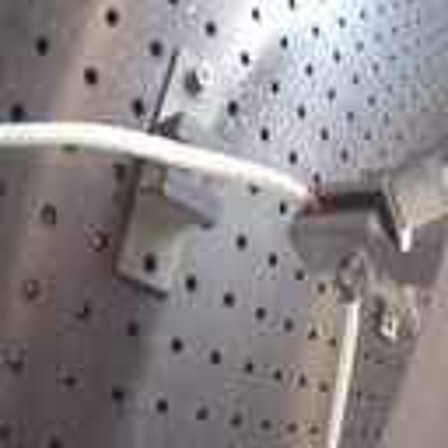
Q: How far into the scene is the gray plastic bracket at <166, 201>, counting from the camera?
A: roughly 15.2 cm
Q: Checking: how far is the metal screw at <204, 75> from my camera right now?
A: roughly 18.0 cm
